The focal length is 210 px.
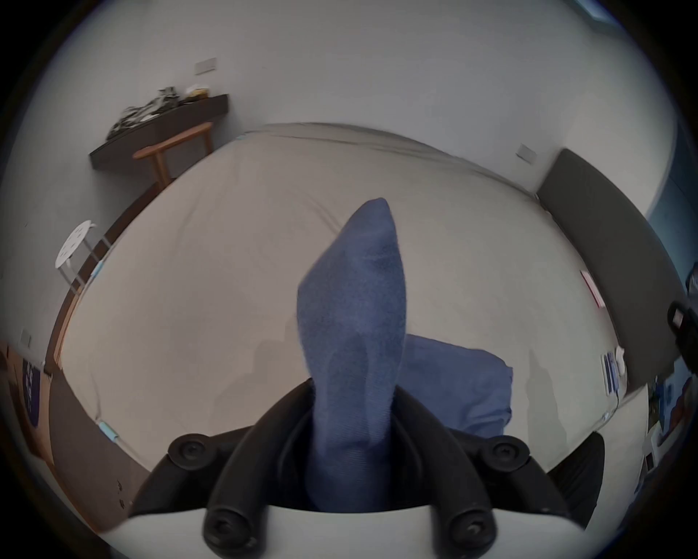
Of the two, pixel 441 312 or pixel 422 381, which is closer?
pixel 422 381

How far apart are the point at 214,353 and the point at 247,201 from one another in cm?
37.0

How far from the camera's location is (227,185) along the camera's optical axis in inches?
19.40

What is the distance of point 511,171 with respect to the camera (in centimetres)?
103.1

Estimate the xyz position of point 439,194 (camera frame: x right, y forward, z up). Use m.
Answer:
(0.303, 0.618, 0.288)

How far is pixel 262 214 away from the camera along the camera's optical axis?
0.427 metres

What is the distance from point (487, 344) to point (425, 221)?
0.333 metres

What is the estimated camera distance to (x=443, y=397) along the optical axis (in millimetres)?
208

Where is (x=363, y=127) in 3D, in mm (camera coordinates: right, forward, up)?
(81, 1007, 906)

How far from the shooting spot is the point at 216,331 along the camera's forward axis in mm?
261

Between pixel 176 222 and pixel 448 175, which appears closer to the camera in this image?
pixel 176 222

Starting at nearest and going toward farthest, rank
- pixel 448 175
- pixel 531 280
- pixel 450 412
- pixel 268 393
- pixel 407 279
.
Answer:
pixel 450 412
pixel 268 393
pixel 407 279
pixel 531 280
pixel 448 175

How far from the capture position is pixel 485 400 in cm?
20.8

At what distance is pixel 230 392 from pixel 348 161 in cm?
74.6

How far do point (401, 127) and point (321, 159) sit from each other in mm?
698

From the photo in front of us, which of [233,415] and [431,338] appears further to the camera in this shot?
[431,338]

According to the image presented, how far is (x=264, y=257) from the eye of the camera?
1.163 ft

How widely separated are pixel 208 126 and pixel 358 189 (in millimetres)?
875

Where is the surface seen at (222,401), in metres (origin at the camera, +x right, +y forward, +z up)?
(-0.166, 0.207, -0.158)

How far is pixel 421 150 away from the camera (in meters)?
0.932

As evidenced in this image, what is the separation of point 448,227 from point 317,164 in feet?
1.508

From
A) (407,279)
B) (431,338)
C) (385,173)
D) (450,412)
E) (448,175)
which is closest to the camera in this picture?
(450,412)

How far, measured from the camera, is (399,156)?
2.626 ft
